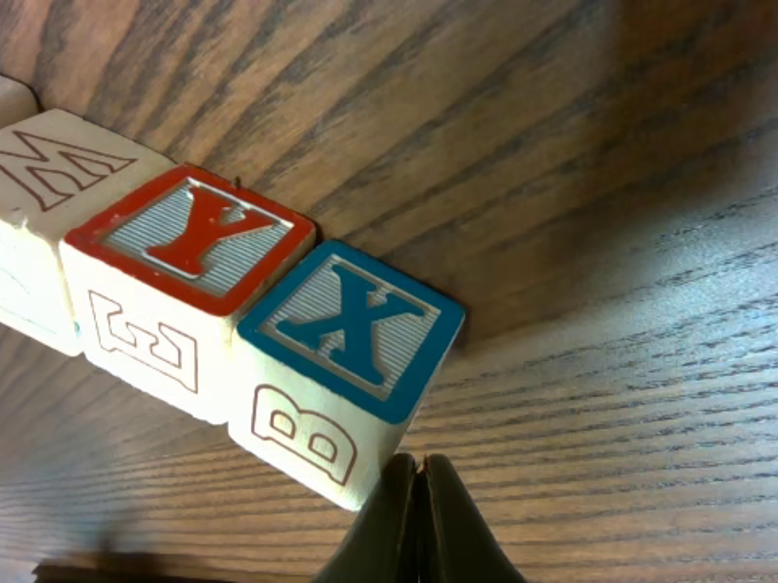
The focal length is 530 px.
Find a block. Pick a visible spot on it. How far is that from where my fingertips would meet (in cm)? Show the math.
Where the fingertips would meet: at (414, 482), depth ≈ 9.5 cm
Block: at (349, 331), depth ≈ 8.5 cm
Forward = object depth − fingertip depth = 8.5 − 9.5 = -1.0 cm
Right of the fingertips ≈ -1.0 cm
Down from the fingertips ≈ -2.8 cm
Total distance = √(forward² + right² + down²) = √((-1.0)² + (-1.0)² + (-2.8)²) = 3.1 cm
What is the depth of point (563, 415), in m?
0.106
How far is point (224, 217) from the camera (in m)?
0.093
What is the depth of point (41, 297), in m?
0.089
